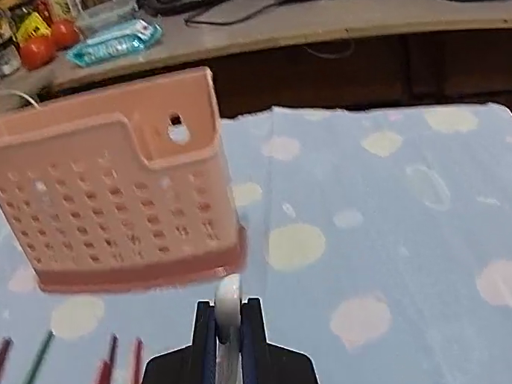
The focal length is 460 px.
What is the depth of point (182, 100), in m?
0.340
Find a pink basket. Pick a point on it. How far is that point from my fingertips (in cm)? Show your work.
Where the fingertips would meet: at (233, 329), depth ~ 12.9 cm
Pink basket: at (108, 194), depth ~ 31.8 cm
Forward = object depth - fingertip depth = 31.8 - 12.9 = 18.9 cm
Right of the fingertips ~ -8.6 cm
Down from the fingertips ~ -4.2 cm
Distance = sqrt(forward**2 + right**2 + down**2) = sqrt(18.9**2 + (-8.6)**2 + (-4.2)**2) = 21.2 cm
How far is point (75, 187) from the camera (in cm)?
31.5
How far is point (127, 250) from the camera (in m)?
0.348
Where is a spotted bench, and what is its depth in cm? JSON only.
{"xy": [436, 238], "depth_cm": 33.7}
